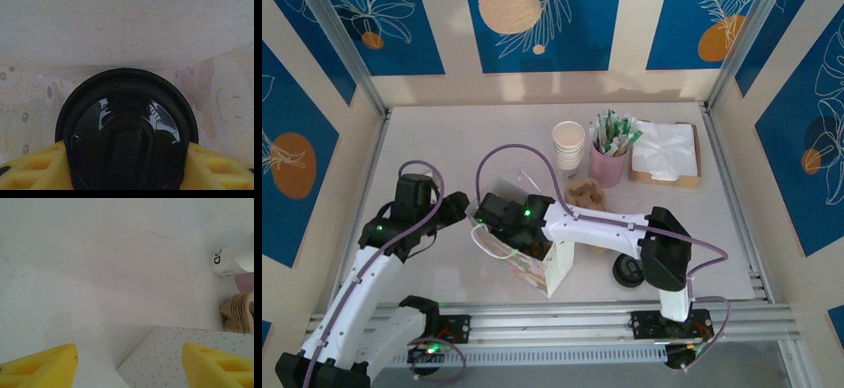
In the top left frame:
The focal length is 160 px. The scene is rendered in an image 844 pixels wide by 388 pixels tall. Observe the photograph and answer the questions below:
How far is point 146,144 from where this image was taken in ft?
0.254

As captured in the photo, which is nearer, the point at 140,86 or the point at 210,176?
the point at 210,176

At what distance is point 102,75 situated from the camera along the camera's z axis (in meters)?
0.086

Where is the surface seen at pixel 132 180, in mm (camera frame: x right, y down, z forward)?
(3, 43, 77)

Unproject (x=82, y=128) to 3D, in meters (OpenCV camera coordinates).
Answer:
(-0.022, 0.017, 0.080)

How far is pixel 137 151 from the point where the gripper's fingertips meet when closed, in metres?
0.019

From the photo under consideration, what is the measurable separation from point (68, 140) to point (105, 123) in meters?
0.021

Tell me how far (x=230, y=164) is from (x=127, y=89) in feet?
0.184

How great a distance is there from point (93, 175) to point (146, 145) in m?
0.030

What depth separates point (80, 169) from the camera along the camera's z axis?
70 millimetres

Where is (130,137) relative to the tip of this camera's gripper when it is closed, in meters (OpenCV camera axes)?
(0.000, -0.013, -0.017)

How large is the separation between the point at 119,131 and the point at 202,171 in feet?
0.129

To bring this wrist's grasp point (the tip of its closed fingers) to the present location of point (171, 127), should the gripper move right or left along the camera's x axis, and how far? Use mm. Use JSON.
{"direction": "right", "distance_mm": 22}

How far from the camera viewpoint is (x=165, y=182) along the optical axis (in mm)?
81

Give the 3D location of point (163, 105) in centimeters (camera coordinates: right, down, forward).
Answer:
(1.9, 0.5, 8.0)

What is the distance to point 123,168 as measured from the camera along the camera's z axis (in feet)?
0.251

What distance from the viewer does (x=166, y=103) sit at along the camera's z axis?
0.080 m

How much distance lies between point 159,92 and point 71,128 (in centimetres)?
4.9

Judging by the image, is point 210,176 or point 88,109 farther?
point 88,109

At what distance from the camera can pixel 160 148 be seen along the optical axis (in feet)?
0.264

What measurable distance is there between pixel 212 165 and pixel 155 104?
3.7cm

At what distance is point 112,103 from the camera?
0.079 metres

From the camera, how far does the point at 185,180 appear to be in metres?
0.060
